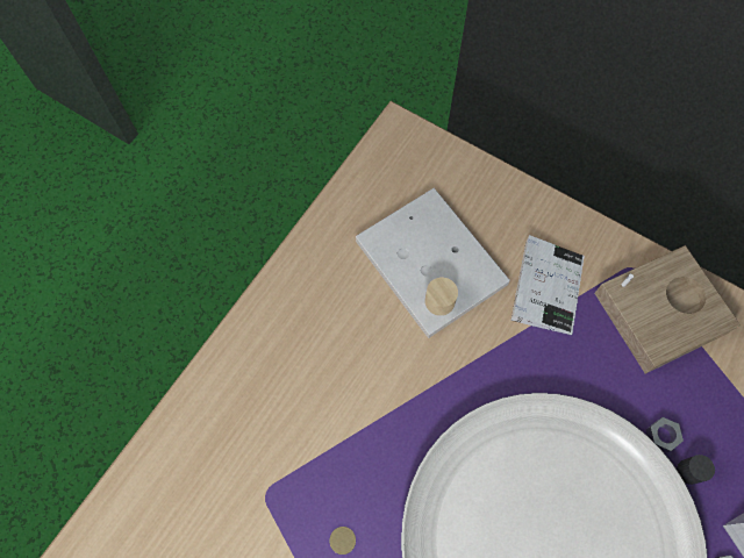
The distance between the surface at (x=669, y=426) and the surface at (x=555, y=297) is 15.4 centimeters.
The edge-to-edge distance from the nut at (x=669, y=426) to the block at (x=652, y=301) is 4.4 centimeters.
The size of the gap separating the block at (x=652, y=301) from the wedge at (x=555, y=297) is 1.5 centimeters.
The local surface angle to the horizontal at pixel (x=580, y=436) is 17°.
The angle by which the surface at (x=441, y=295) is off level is 0°.
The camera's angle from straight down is 22°.
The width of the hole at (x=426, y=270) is 1.2 centimeters.
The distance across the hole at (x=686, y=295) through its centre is 3.7 centimeters.
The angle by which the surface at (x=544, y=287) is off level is 16°.
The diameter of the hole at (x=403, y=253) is 1.2 centimeters.
